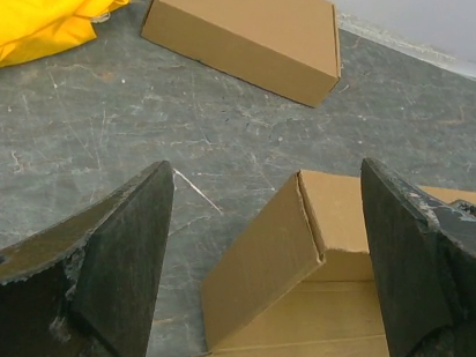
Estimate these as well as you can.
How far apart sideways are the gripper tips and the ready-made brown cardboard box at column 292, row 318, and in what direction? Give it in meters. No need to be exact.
0.03 m to the right.
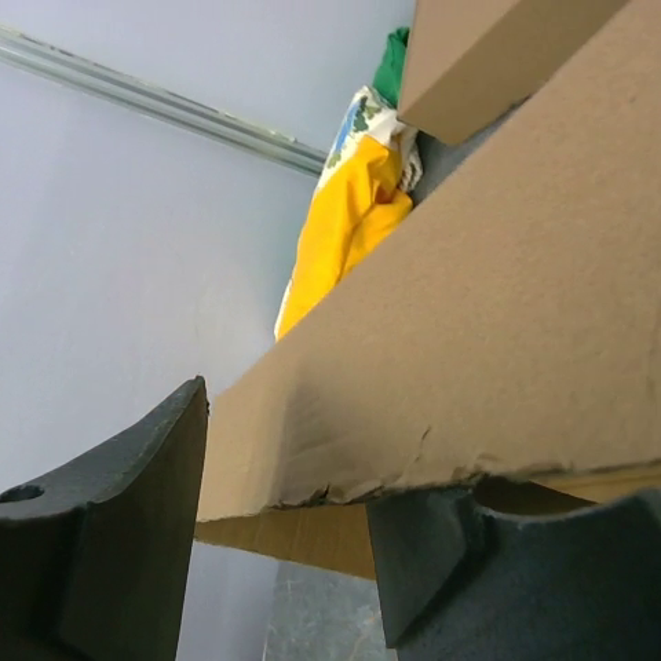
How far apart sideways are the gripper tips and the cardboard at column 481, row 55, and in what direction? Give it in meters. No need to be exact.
0.14 m to the right.
